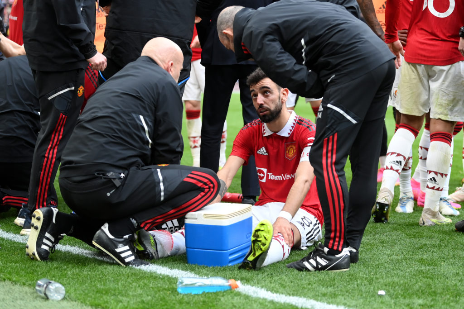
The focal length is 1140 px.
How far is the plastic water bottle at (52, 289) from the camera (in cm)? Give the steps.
Endpoints: (35, 284), (65, 295)
Actual size ~ 14.4 cm
Size in the image = sqrt((65 - 35)**2 + (295 - 284)**2) = 32 px
Depth = focal length * actual size / size in the image = 1140 * 14.4 / 32 = 513.0 cm
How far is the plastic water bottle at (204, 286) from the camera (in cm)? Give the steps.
Endpoints: (177, 285), (239, 284)
Actual size ~ 29.9 cm
Size in the image = sqrt((239 - 177)**2 + (285 - 284)**2) = 62 px
Depth = focal length * actual size / size in the image = 1140 * 29.9 / 62 = 549.8 cm
